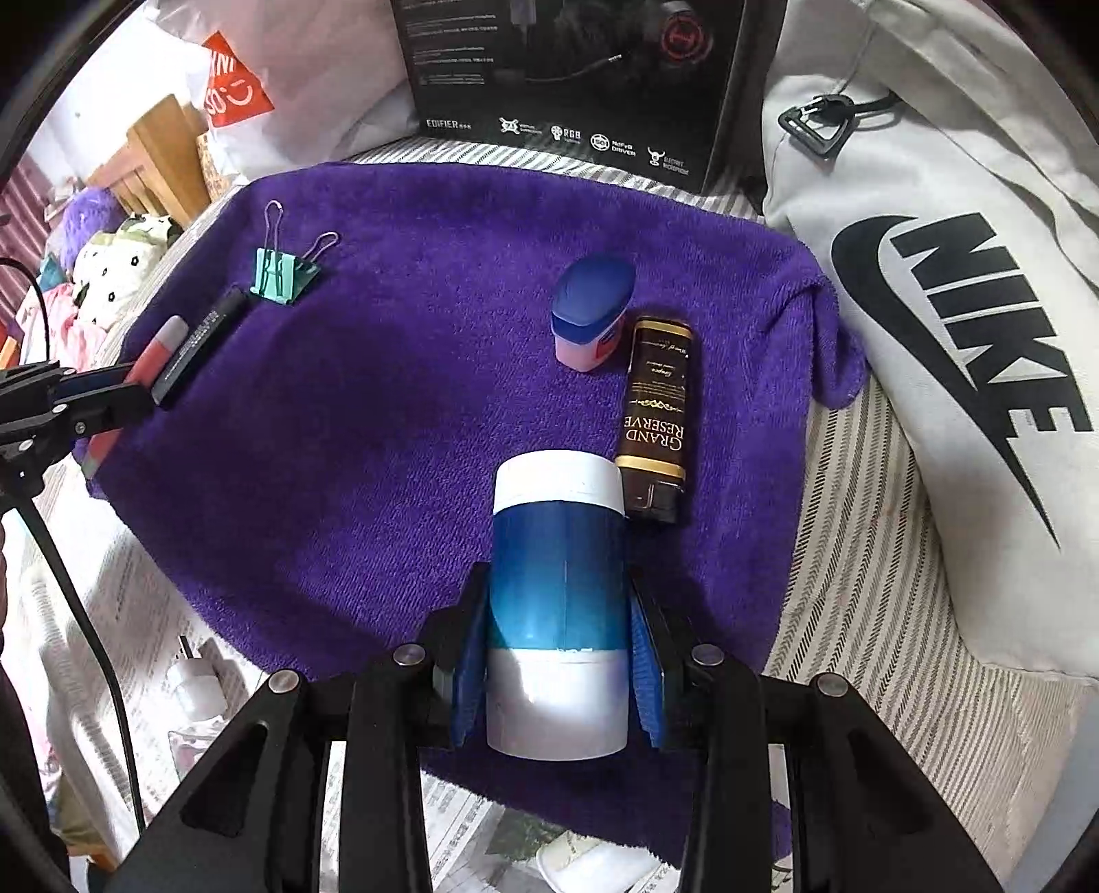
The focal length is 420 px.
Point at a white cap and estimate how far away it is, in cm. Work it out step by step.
Pixel: (551, 475)
Opposite edges: (496, 482), (621, 482)
Size in the image = 621 − 496 = 125 px
Physical size ≈ 3.2 cm
Depth = focal length × physical size ÷ size in the image = 420 × 3.2 ÷ 125 = 10.8 cm
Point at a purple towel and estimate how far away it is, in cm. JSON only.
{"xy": [310, 494], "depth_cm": 13.9}
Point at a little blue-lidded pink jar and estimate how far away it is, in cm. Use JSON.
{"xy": [597, 286], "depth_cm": 12.5}
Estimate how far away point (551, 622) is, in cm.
9.0
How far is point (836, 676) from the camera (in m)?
0.064
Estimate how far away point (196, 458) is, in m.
0.146
